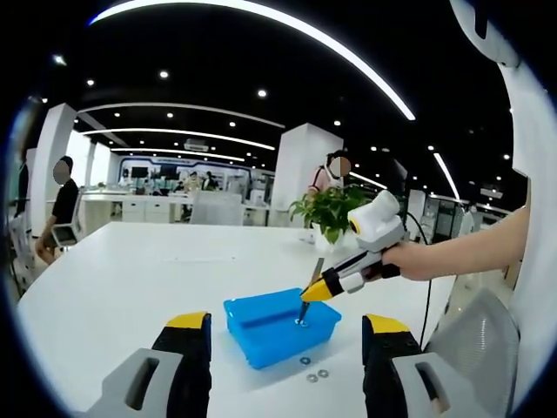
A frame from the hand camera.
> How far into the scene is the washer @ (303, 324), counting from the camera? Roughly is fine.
It's 32 centimeters away.
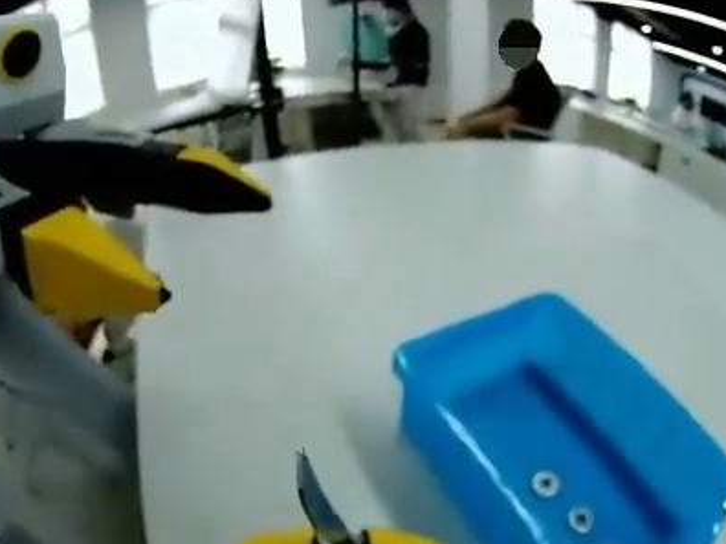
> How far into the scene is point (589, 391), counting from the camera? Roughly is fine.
It's 20 centimeters away.
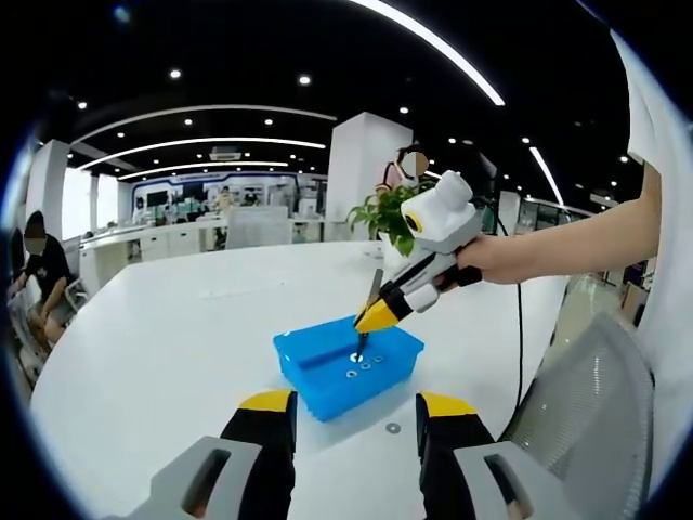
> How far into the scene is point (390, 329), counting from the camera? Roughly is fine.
It's 34 centimeters away.
